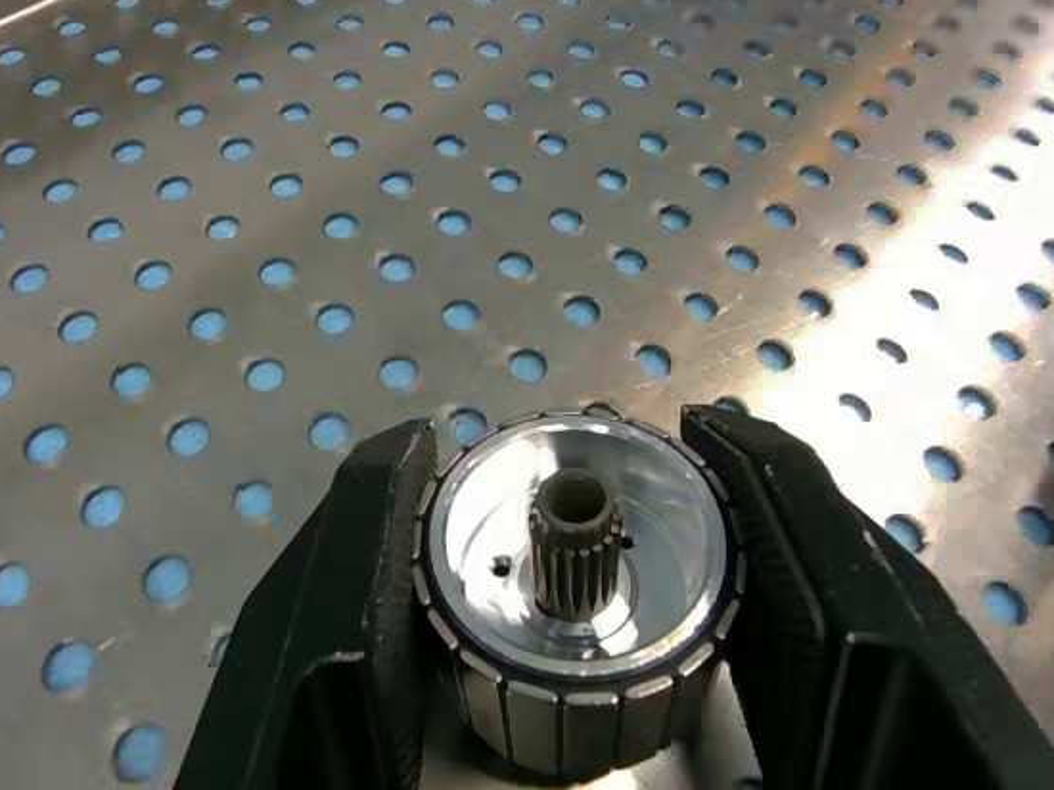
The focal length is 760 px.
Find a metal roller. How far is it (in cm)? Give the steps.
Pixel: (573, 585)
Edge pixels: (440, 640), (733, 535)
Span in the image = sqrt((733 - 440)**2 + (640 - 535)**2) = 311 px
Real span ~ 3.4 cm
Depth = focal length * real span / span in the image = 760 * 3.4 / 311 = 8.3 cm
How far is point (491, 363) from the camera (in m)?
0.14
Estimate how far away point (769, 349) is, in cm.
14.8
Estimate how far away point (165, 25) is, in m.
0.20
